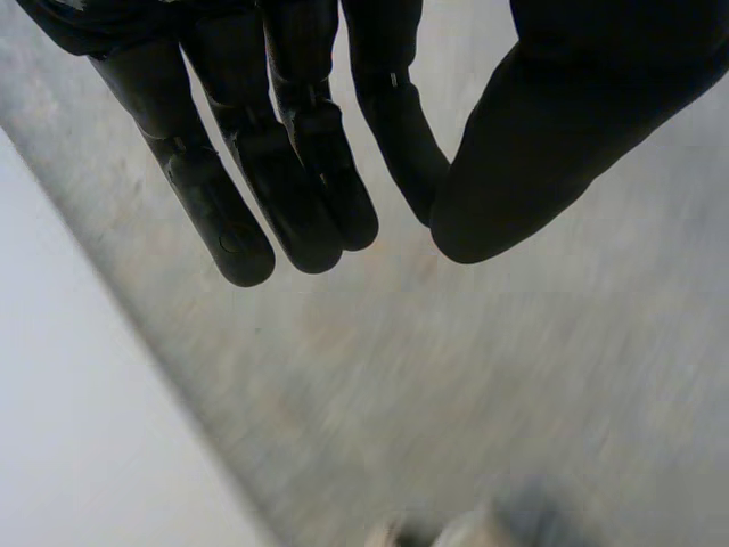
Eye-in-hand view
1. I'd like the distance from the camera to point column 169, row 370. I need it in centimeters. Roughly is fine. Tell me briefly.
About 52 centimeters from the camera.
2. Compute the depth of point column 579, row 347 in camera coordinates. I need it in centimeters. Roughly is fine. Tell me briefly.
Roughly 45 centimeters from the viewpoint.
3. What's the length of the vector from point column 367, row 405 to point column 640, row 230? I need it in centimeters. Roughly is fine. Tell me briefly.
Around 34 centimeters.
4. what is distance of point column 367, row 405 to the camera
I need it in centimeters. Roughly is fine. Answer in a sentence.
Its depth is about 48 centimeters.
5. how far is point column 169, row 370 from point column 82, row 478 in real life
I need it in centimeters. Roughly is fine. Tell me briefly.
roughly 14 centimeters
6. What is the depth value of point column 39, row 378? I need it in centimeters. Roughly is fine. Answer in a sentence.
It's roughly 43 centimeters from the lens.
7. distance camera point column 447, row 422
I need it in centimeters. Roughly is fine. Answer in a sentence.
It's about 46 centimeters away.
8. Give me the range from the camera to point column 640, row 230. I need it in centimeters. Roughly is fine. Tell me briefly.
About 46 centimeters.
